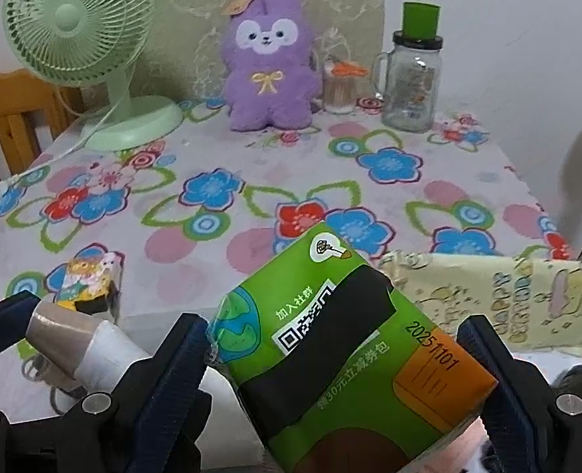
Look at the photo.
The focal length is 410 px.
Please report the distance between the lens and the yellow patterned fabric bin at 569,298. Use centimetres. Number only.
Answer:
22.7
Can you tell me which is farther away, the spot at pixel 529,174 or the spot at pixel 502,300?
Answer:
spot at pixel 529,174
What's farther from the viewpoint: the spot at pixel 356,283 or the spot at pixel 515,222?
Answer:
spot at pixel 515,222
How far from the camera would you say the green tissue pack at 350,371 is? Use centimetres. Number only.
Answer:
9.3
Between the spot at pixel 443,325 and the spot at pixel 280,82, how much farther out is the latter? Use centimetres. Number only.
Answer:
29.6
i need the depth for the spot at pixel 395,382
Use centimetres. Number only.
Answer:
8.7
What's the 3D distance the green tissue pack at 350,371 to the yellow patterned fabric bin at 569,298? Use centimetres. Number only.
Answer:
21.7
